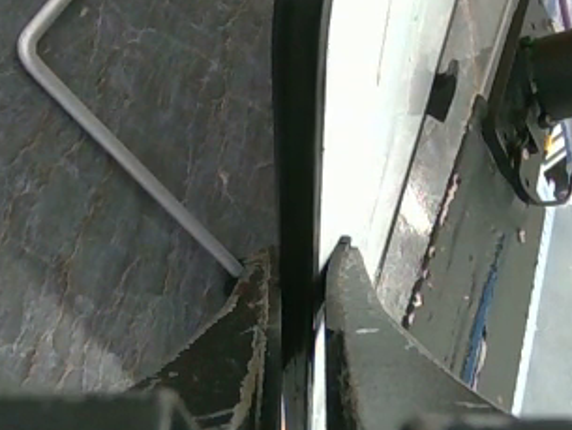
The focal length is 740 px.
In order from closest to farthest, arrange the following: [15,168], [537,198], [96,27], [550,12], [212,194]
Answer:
1. [15,168]
2. [96,27]
3. [212,194]
4. [537,198]
5. [550,12]

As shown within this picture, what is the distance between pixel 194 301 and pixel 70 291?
4.7 cm

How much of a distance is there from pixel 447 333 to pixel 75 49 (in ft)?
0.800

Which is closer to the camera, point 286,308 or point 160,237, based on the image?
point 286,308

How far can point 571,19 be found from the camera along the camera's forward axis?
698 mm

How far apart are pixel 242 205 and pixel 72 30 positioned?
0.283ft

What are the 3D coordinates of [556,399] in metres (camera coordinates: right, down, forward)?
(0.181, 0.123, 0.492)

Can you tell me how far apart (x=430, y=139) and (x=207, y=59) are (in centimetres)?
17.5

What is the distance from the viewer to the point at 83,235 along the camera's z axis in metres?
0.210

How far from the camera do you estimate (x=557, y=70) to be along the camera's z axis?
0.494 meters

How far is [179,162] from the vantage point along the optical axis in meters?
0.244

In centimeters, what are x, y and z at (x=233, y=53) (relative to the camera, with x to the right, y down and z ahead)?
(-2.0, -6.1, 27.5)

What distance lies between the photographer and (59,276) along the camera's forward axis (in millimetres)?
202

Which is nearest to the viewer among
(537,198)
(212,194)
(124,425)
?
(124,425)

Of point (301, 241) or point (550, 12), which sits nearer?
point (301, 241)

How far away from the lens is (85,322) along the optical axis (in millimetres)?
207

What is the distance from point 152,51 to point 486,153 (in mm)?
280

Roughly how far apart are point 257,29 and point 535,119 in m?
0.291

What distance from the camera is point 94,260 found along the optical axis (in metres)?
0.212

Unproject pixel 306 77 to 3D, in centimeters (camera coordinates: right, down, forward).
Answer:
(0.3, -1.9, 10.0)

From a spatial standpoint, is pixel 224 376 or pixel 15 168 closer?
pixel 224 376

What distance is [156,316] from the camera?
0.227m

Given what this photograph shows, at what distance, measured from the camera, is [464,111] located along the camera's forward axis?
44.6cm
